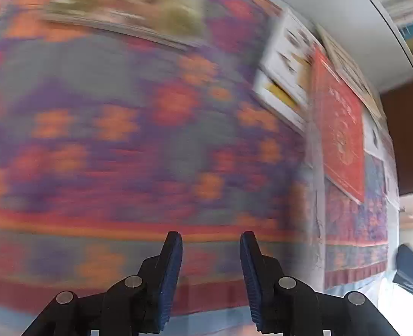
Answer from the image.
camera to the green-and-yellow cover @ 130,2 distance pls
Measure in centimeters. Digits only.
19.6
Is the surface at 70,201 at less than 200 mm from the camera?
yes
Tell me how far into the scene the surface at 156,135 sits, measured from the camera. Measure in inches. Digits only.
7.0
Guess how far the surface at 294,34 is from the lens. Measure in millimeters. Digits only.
315
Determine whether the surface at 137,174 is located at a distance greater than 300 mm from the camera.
no
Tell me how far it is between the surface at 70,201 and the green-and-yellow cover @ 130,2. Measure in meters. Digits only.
0.211
